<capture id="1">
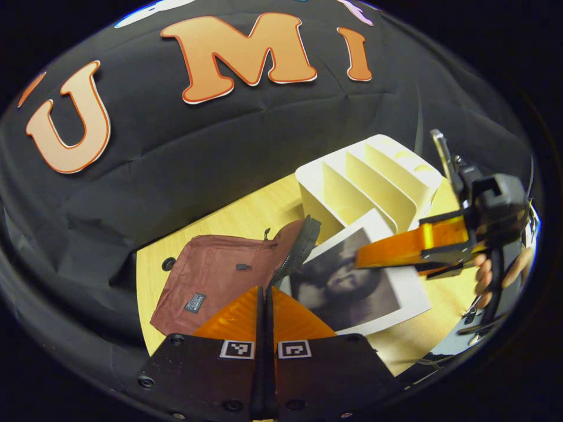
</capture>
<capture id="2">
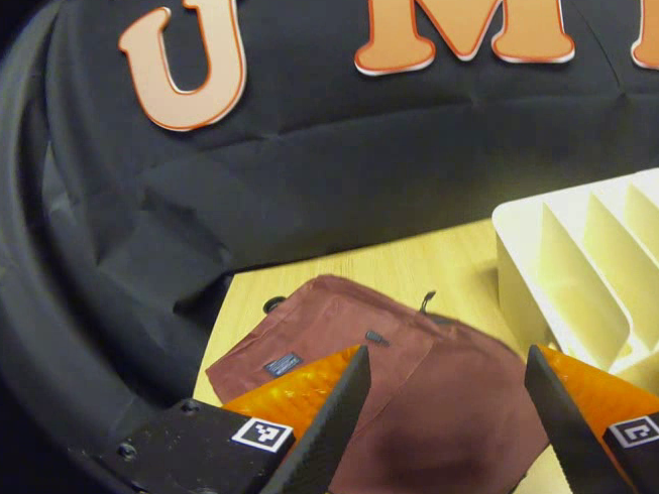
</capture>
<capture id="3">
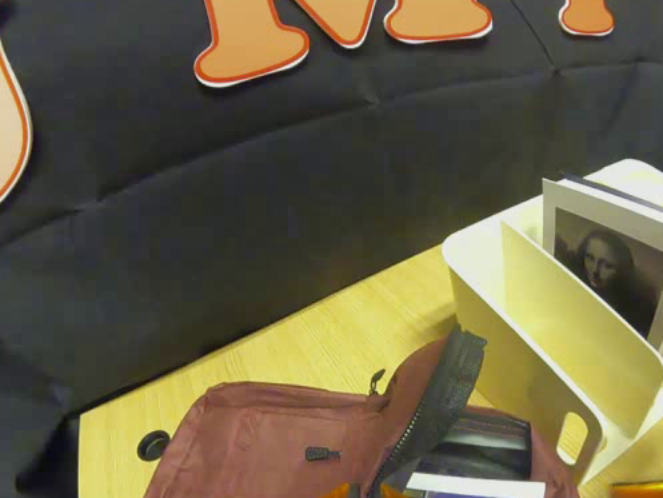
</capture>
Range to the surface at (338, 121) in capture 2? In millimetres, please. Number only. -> 487
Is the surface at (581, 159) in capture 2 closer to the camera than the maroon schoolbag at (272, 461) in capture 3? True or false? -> false
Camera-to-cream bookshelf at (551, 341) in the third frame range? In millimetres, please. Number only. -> 415
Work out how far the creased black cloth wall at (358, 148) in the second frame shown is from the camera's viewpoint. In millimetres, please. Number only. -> 521
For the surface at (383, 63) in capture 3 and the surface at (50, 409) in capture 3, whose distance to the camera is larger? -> surface at (50, 409) in capture 3
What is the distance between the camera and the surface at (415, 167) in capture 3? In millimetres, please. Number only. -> 571
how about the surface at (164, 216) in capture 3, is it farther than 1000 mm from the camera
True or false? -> false
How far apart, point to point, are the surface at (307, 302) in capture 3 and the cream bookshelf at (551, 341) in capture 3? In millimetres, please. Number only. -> 359
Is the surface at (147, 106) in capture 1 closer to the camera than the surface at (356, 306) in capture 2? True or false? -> true
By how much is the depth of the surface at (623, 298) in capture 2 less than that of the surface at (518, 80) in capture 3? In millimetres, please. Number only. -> 244
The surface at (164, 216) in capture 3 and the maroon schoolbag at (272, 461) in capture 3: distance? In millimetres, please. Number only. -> 323
